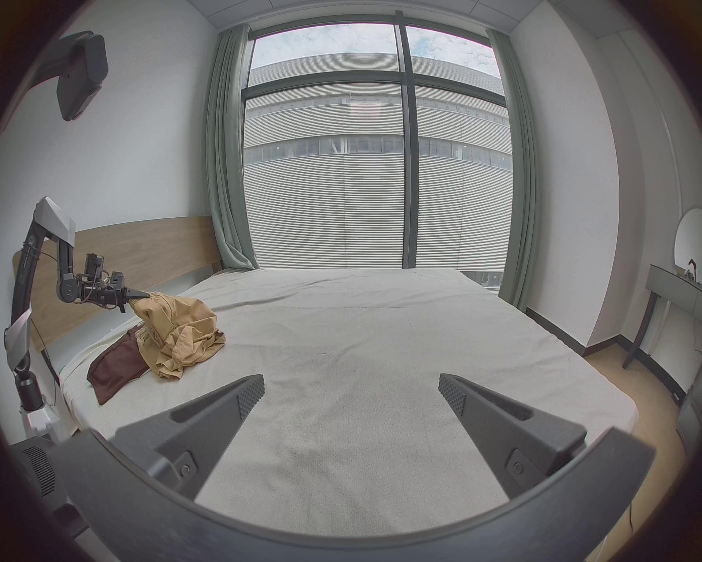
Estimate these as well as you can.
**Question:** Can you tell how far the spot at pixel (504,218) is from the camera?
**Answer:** Along the camera's viewing axis, the spot at pixel (504,218) is 1331 mm out.

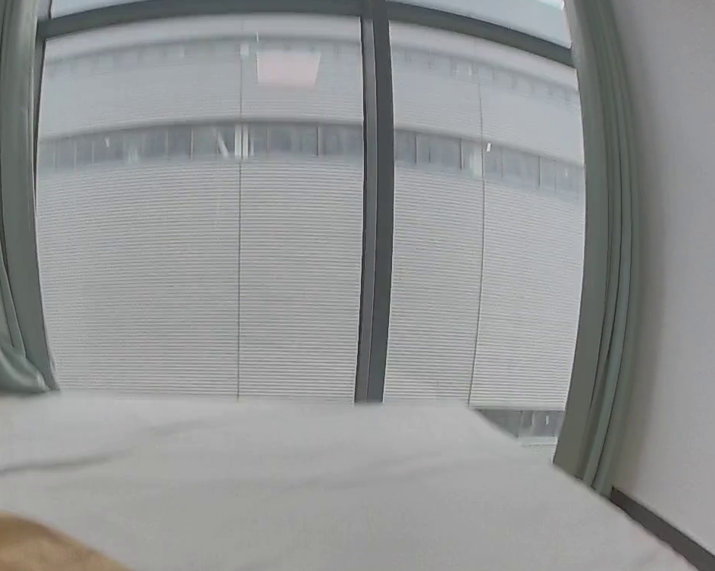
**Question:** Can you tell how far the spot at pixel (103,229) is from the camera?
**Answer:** Along the camera's viewing axis, the spot at pixel (103,229) is 1354 mm out.

